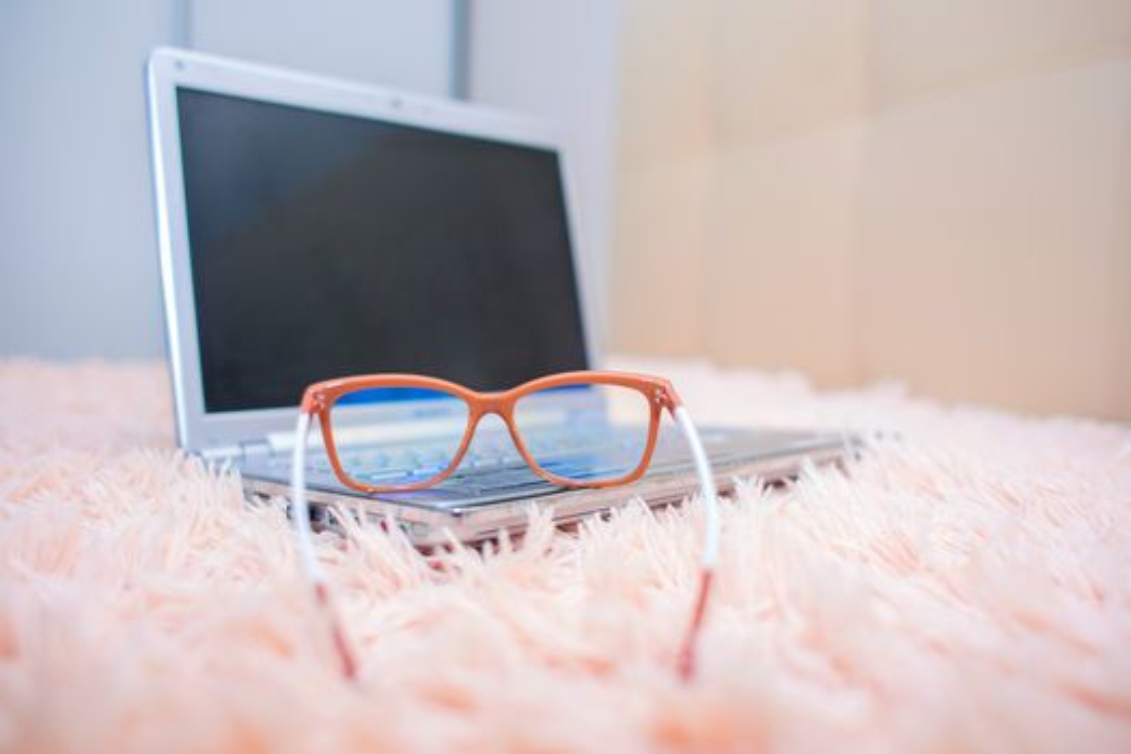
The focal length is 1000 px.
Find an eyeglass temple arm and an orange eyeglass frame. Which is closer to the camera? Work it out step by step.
Eyeglass temple arm: at (707, 539), depth ≈ 33.6 cm
Orange eyeglass frame: at (507, 410), depth ≈ 40.2 cm
Depths: 33.6 < 40.2
Answer: eyeglass temple arm
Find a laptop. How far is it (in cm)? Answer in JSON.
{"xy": [380, 287], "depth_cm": 55.4}
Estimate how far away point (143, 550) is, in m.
0.356
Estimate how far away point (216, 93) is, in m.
0.512
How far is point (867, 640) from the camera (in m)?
0.303
